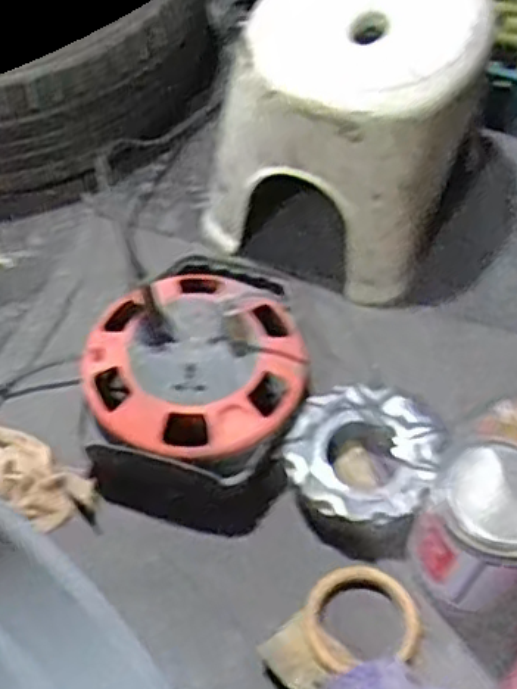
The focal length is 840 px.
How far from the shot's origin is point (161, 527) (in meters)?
0.74

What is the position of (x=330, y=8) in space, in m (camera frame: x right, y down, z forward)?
(0.070, -0.328, 0.836)

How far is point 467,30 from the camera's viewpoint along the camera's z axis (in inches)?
30.76

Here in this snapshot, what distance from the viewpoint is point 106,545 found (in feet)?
2.39

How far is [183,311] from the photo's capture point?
776 millimetres

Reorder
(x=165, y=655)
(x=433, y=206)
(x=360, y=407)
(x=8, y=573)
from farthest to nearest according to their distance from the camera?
(x=433, y=206)
(x=360, y=407)
(x=165, y=655)
(x=8, y=573)

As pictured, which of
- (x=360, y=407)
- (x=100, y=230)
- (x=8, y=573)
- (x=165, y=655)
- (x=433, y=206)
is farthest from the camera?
(x=100, y=230)

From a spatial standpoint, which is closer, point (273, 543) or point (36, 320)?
point (273, 543)

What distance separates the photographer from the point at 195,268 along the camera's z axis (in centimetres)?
84.8

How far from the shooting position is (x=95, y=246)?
91.3 centimetres

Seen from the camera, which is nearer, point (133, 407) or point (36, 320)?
point (133, 407)

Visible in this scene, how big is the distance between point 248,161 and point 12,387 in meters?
0.32

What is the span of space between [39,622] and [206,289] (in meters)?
0.37

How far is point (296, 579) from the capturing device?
71.1cm

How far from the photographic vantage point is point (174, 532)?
73.5 centimetres

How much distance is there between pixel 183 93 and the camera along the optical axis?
983 mm

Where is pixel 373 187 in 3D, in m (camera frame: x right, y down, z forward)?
(0.104, -0.142, 0.772)

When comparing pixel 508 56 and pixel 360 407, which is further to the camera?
pixel 508 56

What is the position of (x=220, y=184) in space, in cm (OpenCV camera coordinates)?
(-4.0, -16.6, 88.0)

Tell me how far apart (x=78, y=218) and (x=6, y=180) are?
3.44 inches

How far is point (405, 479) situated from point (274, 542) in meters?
0.13

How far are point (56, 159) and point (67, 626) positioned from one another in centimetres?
55.5

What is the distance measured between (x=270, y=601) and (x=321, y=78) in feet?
1.52
